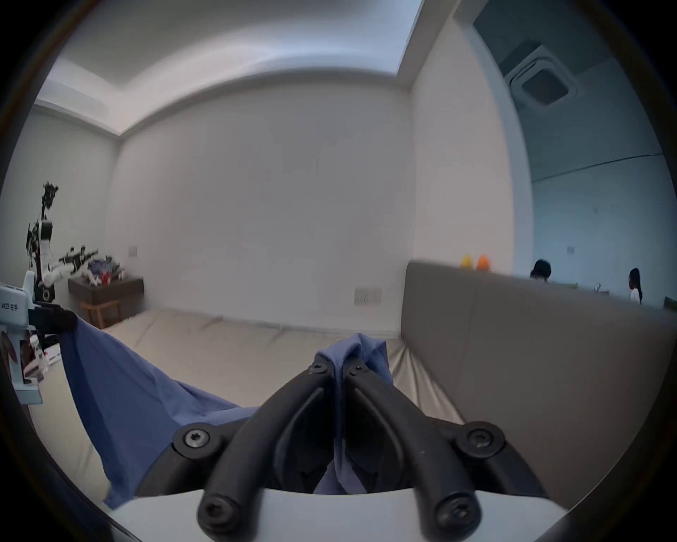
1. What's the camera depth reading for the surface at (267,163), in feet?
4.1
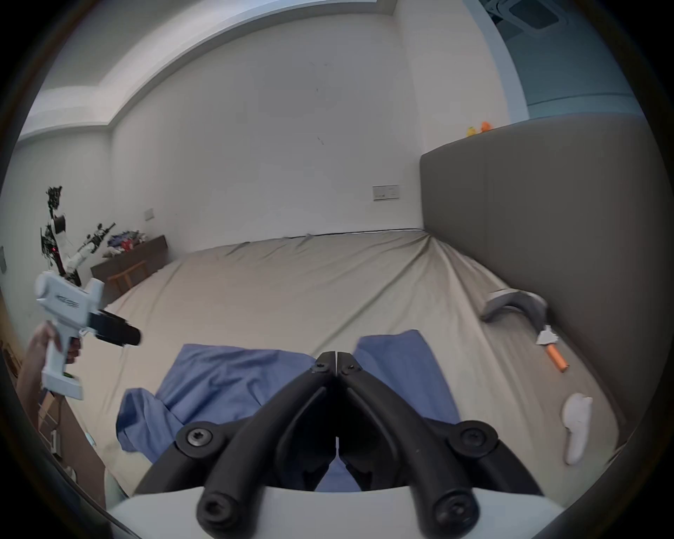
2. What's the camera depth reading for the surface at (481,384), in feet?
0.8
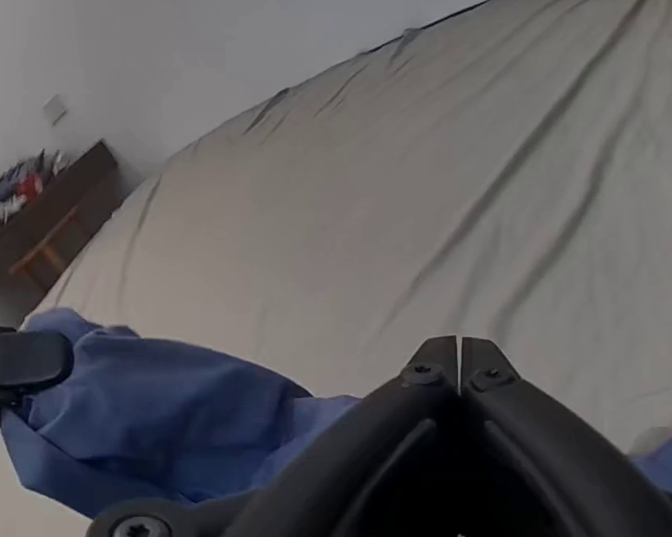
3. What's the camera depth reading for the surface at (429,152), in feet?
2.0
